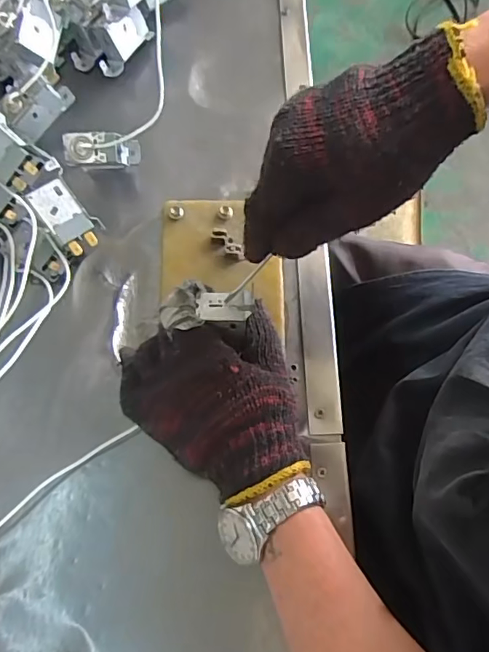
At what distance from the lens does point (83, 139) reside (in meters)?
0.43

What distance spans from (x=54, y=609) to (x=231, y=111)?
0.43 m

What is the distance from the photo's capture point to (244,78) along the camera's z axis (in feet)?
1.61

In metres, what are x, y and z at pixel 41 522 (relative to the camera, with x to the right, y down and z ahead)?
(-0.141, 0.141, 0.357)

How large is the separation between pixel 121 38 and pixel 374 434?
1.415 feet

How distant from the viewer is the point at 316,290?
1.329ft

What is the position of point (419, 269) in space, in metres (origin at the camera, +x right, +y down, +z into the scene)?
(0.177, -0.054, 0.495)

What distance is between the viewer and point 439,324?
460 millimetres

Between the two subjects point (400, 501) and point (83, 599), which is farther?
point (400, 501)

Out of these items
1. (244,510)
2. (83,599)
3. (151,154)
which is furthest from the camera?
(151,154)

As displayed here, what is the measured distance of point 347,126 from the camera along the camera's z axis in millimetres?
258

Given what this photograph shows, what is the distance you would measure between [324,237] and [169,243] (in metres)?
0.17

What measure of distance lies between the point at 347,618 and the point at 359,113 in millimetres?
260

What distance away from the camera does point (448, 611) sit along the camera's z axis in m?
0.34

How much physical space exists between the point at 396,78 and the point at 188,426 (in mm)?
233

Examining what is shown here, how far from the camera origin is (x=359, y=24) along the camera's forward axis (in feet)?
4.76

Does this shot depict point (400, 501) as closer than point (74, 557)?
No

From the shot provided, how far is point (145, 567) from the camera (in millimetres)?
340

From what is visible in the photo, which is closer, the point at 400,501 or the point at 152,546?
the point at 152,546

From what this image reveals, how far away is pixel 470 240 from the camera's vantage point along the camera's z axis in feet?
4.09

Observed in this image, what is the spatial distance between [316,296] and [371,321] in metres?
0.12

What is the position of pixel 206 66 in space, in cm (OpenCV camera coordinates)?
(-3.3, -24.4, 49.9)

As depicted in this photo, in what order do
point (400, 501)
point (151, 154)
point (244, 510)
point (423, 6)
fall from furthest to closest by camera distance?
point (423, 6) → point (151, 154) → point (400, 501) → point (244, 510)
